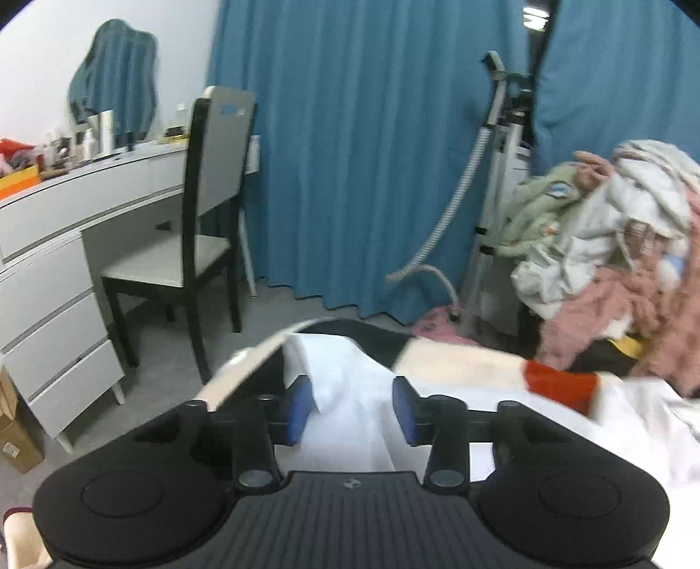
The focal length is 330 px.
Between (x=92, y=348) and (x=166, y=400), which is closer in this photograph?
(x=92, y=348)

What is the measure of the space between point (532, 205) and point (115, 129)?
1.45 m

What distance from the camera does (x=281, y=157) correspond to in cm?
122.7

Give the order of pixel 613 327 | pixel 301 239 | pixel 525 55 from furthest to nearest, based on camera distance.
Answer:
pixel 301 239, pixel 525 55, pixel 613 327

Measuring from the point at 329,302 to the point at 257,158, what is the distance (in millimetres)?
691

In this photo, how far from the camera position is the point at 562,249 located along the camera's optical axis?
0.73 metres

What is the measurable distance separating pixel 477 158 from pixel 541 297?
17.03 inches

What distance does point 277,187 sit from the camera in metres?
1.29

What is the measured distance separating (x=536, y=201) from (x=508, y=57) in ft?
1.78

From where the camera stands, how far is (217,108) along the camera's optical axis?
0.71 metres

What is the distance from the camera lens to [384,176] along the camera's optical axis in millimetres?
1133

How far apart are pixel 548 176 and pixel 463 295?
491mm

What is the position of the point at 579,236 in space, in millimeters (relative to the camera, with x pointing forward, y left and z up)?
(694, -591, 187)

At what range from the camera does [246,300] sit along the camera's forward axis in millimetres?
1420

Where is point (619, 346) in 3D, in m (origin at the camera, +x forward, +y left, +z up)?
(0.636, -0.691, -0.101)

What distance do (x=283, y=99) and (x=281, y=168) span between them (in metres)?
0.30

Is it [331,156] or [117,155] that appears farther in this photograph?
[331,156]

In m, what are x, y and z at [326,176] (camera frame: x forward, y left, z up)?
(1.210, 0.103, 0.516)

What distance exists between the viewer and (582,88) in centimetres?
72.3

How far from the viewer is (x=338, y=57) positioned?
961 mm

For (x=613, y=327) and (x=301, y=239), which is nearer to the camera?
(x=613, y=327)

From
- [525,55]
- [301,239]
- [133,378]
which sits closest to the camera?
[525,55]

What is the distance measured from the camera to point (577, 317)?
2.218ft
